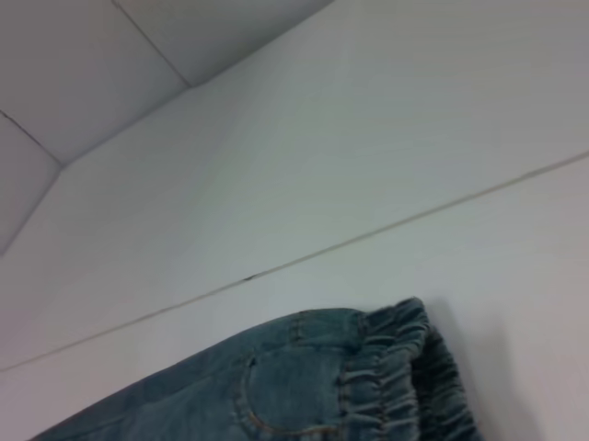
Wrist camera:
Operator: how far is it point x=89, y=168 to point x=37, y=132
A: 34 centimetres
B: 68 centimetres
C: 17 centimetres
D: 134 centimetres
Robot: C
Operator: Identify whichever of point x=89, y=168 and point x=119, y=419 lies farther from the camera.
A: point x=89, y=168
B: point x=119, y=419
Robot: A
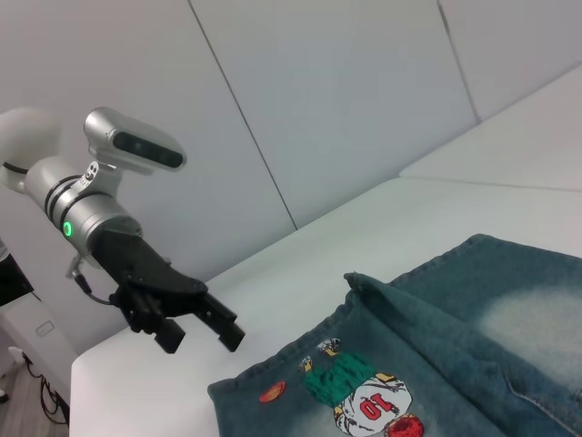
Operator: how far is it point x=254, y=287 to point x=520, y=353
A: 43 centimetres
B: 20 centimetres
Robot: A
Operator: Identify whichever of point x=254, y=287 and point x=284, y=155 lies farther from the camera.
A: point x=254, y=287
B: point x=284, y=155
Robot: B
